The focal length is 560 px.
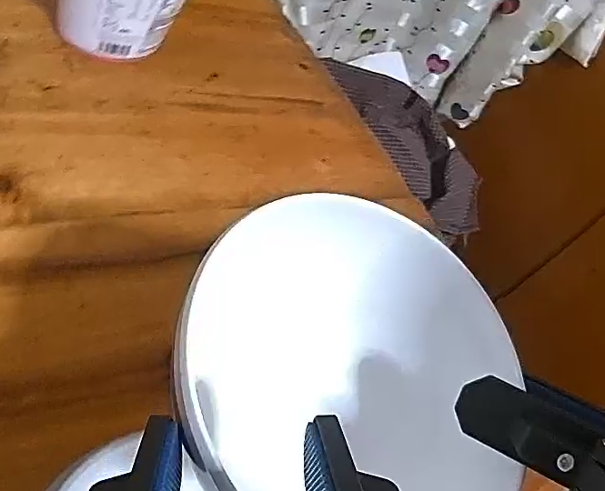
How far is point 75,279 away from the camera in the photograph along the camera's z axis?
0.273 m

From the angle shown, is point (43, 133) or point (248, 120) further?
point (248, 120)

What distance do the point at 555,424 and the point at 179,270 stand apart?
0.223 m

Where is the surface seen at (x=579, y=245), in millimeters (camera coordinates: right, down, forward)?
(518, -9, 955)

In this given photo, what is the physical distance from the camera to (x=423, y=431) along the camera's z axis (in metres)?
0.170

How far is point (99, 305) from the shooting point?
0.890ft

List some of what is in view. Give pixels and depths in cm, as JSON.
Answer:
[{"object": "tilted round white plate", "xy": [351, 355], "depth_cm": 17.5}]

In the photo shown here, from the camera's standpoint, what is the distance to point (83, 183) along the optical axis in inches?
12.30

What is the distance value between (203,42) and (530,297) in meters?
0.844

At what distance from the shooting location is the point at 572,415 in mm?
142

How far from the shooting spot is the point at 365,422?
0.552 feet

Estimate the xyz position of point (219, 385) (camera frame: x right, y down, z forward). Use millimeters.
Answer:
(-20, 34, 131)

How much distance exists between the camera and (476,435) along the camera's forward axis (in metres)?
0.154

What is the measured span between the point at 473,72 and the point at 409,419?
917 millimetres

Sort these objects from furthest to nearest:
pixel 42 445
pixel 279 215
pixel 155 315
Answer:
pixel 155 315 → pixel 42 445 → pixel 279 215

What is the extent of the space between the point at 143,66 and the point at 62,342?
245 millimetres

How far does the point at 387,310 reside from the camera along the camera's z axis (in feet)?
0.587

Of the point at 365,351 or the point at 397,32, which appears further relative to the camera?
the point at 397,32
